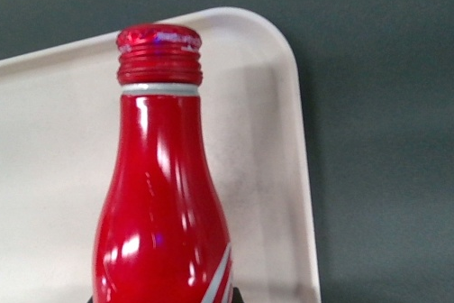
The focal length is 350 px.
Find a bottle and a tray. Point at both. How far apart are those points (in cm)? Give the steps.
Bottle: pixel (161, 261), depth: about 11.0 cm
Tray: pixel (5, 143), depth: about 22.4 cm
Offset across the image: about 12.0 cm
Depth offset = 22.4 - 11.0 = 11.4 cm
Distance = sqrt(offset across the image^2 + depth offset^2) = sqrt(12.0^2 + 11.4^2) = 16.6 cm
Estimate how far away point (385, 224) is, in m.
0.174
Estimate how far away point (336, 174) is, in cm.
17.9
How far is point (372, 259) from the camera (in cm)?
17.7
